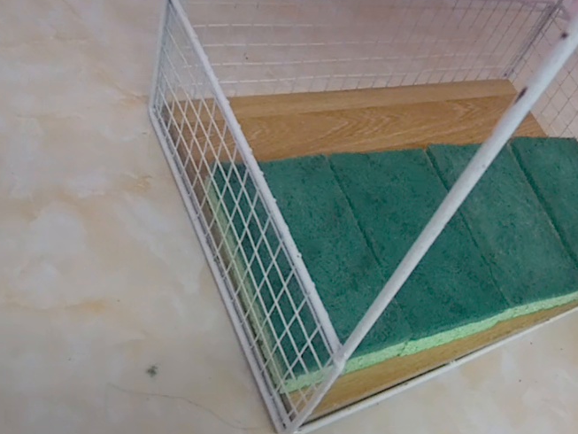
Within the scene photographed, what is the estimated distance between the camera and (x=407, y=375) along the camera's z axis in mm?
309

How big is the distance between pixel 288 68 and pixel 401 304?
0.199m

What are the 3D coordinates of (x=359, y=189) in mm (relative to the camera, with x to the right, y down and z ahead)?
(42, -13, 340)

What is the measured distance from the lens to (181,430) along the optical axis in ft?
0.898

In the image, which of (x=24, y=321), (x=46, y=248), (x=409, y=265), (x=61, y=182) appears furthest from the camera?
(x=61, y=182)

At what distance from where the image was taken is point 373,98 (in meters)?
0.422

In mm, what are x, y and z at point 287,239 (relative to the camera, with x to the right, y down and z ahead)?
(1, 10, 244)

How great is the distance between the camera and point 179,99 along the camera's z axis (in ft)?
1.231

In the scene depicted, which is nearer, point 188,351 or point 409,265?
point 409,265

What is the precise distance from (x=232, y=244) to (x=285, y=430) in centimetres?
9.0

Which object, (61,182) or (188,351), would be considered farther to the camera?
(61,182)

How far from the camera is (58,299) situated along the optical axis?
0.296m

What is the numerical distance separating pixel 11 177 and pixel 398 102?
0.804 ft

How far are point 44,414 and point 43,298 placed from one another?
2.05 inches

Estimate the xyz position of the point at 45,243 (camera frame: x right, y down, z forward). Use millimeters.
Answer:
(-113, 14, 311)

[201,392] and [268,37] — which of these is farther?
[268,37]

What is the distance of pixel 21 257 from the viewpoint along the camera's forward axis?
30.4 centimetres

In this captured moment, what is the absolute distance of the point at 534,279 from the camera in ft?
1.117

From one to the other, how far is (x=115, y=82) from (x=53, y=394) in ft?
0.594

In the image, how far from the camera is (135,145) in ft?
1.179

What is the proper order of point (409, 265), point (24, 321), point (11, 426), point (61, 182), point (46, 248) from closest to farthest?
point (409, 265), point (11, 426), point (24, 321), point (46, 248), point (61, 182)

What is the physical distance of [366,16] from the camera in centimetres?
49.6

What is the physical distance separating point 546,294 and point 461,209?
0.071m
